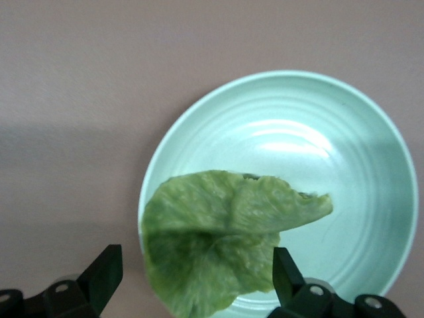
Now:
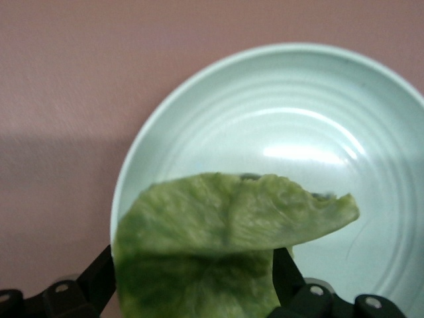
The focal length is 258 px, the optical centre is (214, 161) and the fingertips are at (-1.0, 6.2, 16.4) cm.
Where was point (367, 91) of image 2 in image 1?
[346, 108]
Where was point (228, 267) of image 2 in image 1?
[227, 244]
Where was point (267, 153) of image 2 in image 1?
[263, 154]
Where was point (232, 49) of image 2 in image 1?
[238, 69]
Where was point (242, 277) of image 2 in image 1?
[238, 253]
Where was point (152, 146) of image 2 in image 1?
[172, 147]
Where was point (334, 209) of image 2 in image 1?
[314, 205]
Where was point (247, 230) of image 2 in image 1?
[246, 218]
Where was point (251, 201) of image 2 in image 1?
[250, 195]
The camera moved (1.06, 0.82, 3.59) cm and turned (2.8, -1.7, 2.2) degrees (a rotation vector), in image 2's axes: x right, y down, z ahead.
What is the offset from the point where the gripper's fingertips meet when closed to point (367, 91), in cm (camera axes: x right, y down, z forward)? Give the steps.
In image 1: (346, 108)
Lens distortion: small
Corrected for the turn = (346, 108) rotated by (-2.8, 1.7, -2.2) degrees = (353, 115)
Disparity in y = 115 − 91 = 24 px
Pixels from centre = 115 − 161 = -46 px
Depth = (focal length × move down − pixels from centre × move ahead) / disparity = (258 × 0.82 − (-46) × 3.59) / 24 = (211.56 − (-165.14)) / 24 = 376.7 / 24 = 15.7 cm
Right of the camera ≈ 9.4 cm
Down from the camera ≈ -4.4 cm
From the fingertips = (right, down, depth) − fingertips = (9.4, -4.4, 15.7) − (-1.0, 6.2, 16.4) = (10.4, -10.6, -0.7) cm
Is that point where the fingertips would close? no
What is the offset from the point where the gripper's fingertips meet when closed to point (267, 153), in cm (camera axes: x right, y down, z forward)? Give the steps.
In image 1: (263, 154)
Lens distortion: small
Corrected for the turn = (263, 154) rotated by (-2.8, 1.7, -2.2) degrees = (271, 165)
Disparity in y = 165 − 153 = 12 px
Pixels from centre = 165 − 161 = 4 px
Depth = (focal length × move down − pixels from centre × move ahead) / disparity = (258 × 0.82 − 4 × 3.59) / 12 = (211.56 − 14.36) / 12 = 197.2 / 12 = 16.4 cm
Right of the camera = (x − centre x) × depth / focal length = (267 − 214) × 16.4 / 258 = 3.4 cm
Down from the camera = (y − centre y) × depth / focal length = (153 − 161) × 16.4 / 258 = -0.5 cm
From the fingertips = (right, down, depth) − fingertips = (3.4, -0.5, 16.4) − (-1.0, 6.2, 16.4) = (4.4, -6.7, 0.0) cm
Is that point where the fingertips would close? no
